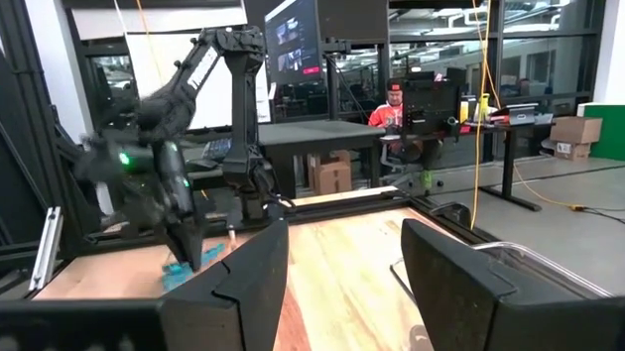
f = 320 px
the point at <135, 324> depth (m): 0.03
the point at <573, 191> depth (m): 3.10
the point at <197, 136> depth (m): 2.98
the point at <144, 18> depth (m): 2.93
